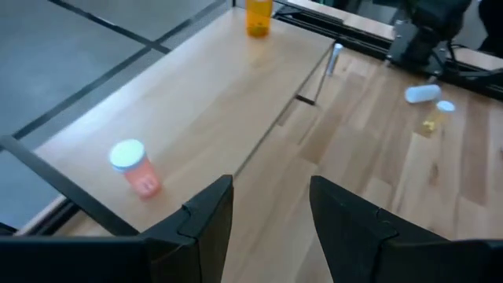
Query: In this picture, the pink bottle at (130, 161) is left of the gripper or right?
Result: left
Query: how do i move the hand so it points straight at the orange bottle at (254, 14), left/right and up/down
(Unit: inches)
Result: left: 0.4 and up: 4.3
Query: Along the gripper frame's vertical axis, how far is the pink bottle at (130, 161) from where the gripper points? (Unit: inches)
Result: down: 0.9
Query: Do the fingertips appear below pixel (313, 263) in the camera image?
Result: no
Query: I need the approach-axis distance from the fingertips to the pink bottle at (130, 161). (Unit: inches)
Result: 3.2
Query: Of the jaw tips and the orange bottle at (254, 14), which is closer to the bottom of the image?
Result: the jaw tips
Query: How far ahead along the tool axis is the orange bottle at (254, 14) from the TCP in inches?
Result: 13.5
